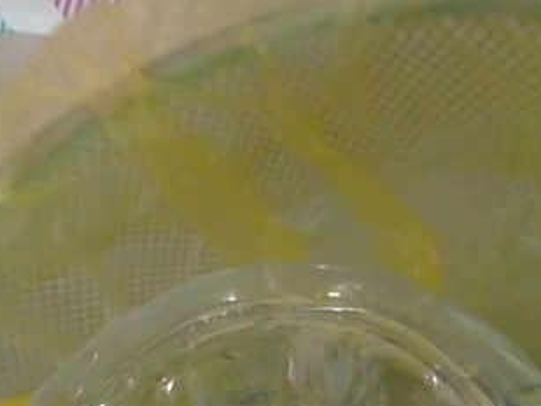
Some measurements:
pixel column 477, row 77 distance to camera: 6.3 in
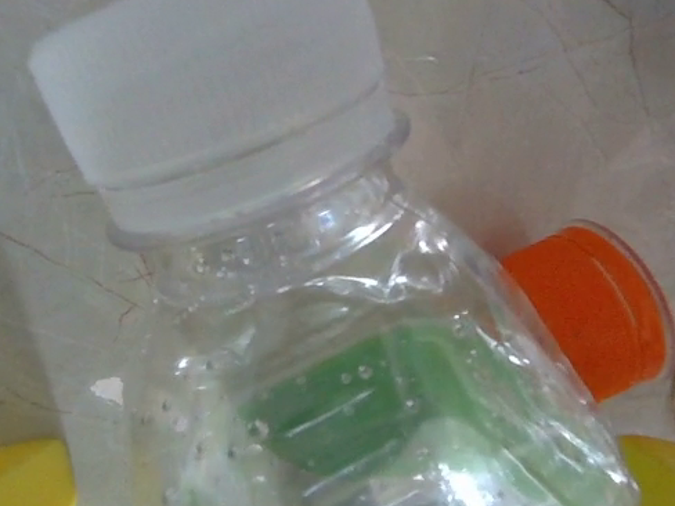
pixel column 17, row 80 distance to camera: 2.8 in
